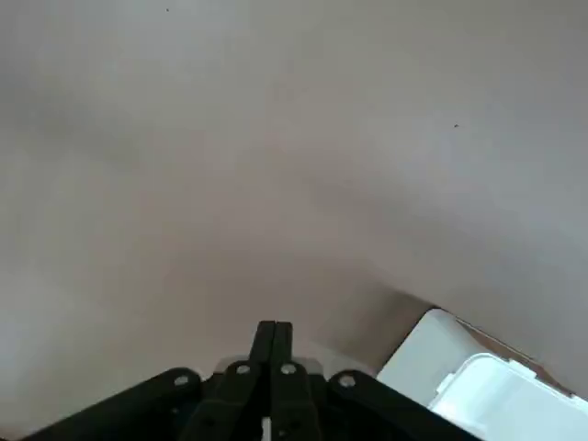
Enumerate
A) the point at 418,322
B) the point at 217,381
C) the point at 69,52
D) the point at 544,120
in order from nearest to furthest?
the point at 217,381 < the point at 69,52 < the point at 544,120 < the point at 418,322

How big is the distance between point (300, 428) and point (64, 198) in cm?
39.0

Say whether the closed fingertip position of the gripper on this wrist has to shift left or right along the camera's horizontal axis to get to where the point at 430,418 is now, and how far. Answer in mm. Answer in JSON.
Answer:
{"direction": "right", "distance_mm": 41}

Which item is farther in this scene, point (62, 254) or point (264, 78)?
point (62, 254)

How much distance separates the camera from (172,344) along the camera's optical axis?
1.451ft

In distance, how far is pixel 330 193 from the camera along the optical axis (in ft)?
1.27

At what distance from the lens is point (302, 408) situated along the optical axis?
0.274 feet

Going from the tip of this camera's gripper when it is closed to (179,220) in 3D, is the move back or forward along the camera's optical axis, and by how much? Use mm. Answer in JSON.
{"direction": "forward", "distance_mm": 231}

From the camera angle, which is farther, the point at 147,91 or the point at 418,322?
the point at 418,322

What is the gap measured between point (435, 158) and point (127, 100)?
31.8 cm

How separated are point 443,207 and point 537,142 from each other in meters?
0.12

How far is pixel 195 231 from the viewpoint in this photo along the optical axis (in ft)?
1.29

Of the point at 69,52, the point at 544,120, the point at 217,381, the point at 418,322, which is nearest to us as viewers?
the point at 217,381

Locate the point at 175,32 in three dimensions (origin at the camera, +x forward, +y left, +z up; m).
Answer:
(0.324, 0.110, 0.177)

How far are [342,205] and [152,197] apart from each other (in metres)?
0.20

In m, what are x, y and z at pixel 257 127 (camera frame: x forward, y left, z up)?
(0.358, 0.038, 0.099)

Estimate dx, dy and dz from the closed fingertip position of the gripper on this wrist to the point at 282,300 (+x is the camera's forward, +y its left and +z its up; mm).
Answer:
(274, 7, -40)

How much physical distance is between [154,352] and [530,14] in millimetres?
549

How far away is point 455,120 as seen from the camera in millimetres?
367

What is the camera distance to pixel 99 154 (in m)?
0.36

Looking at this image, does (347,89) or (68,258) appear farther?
(68,258)

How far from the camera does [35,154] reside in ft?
1.16

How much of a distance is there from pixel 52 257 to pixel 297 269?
27.4 centimetres

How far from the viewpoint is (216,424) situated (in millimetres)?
78

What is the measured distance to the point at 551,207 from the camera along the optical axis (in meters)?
0.41

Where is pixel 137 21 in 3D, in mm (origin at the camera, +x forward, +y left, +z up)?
(319, 143, 185)

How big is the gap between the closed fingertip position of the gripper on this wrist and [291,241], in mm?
250
